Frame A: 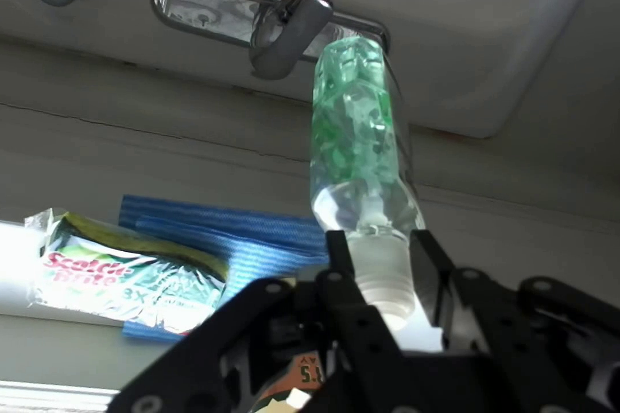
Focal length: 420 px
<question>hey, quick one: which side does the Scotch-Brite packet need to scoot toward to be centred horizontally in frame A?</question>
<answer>Right</answer>
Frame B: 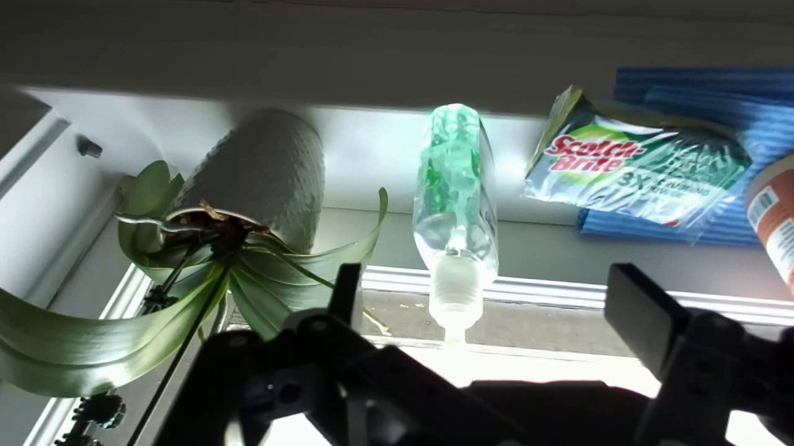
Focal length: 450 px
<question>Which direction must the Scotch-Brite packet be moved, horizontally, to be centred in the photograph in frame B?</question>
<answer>Left</answer>
